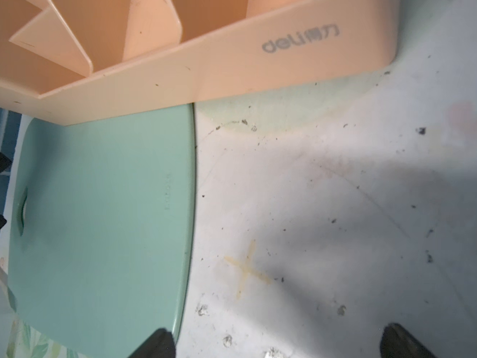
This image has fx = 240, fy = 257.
Could you estimate how far the peach file organizer near 221,66 is from the camera? Use inches. Number only.
5
Is the arm lined up on the peach file organizer near 221,66, give or take 2 inches? Reply YES or NO.
NO.
